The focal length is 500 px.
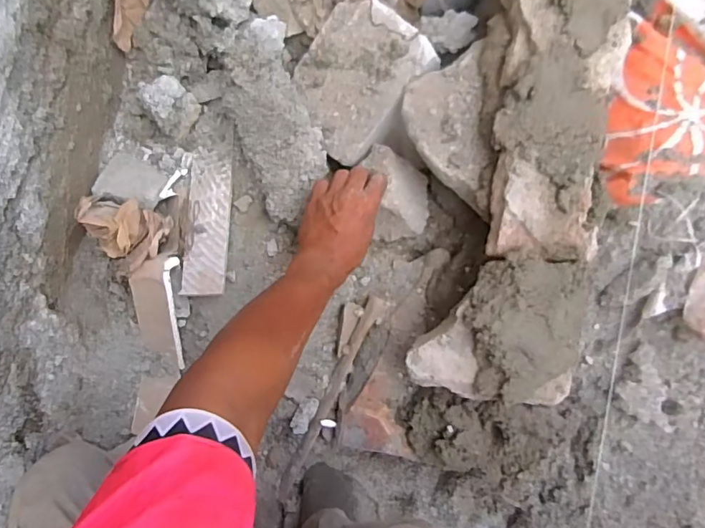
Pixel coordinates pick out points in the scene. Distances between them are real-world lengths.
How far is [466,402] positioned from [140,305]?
0.41m

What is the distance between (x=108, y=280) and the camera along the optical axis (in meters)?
0.60

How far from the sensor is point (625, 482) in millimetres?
579

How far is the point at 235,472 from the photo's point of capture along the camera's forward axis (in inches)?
11.02

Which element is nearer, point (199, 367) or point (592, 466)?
point (199, 367)

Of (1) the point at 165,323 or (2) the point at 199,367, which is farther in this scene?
(1) the point at 165,323

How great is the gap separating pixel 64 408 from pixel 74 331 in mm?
101

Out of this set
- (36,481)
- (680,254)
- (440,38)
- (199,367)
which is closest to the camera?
(199,367)

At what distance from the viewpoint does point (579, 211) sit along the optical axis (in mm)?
528

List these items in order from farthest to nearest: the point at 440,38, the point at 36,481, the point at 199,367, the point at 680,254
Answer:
the point at 440,38, the point at 680,254, the point at 36,481, the point at 199,367

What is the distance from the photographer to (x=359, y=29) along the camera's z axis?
2.031 feet

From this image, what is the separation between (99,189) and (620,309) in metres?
0.62

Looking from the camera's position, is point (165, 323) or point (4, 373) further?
point (165, 323)

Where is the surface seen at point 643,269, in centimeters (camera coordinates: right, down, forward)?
(29.6, 0.7, 58.2)

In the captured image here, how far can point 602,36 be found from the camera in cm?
54.3

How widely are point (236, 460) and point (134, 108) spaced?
504 millimetres

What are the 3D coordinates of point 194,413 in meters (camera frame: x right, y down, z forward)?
(-0.101, 0.096, 0.300)

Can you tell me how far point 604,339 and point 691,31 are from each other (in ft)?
1.11

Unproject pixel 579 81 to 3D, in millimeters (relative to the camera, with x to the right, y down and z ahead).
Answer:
(214, -177, 538)

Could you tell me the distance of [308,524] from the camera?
63.9 centimetres

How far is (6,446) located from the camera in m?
0.50

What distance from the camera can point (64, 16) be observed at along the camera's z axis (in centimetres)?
50.9

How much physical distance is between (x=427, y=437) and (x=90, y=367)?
42.6cm
